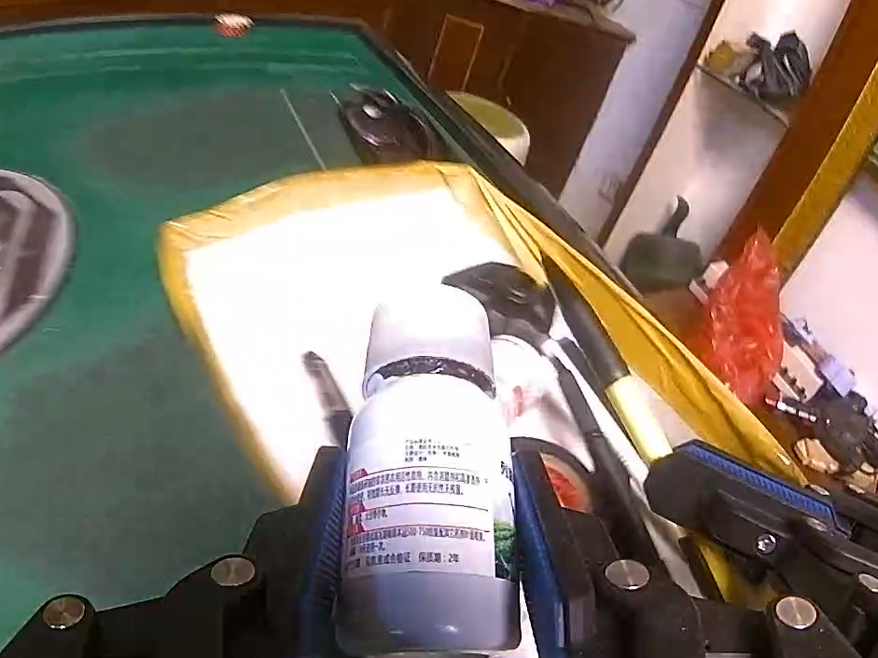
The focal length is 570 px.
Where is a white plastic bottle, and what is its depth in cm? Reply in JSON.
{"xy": [431, 535], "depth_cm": 9.0}
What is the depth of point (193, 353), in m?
0.24
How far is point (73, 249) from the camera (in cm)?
26.8
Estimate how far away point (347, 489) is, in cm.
10.3
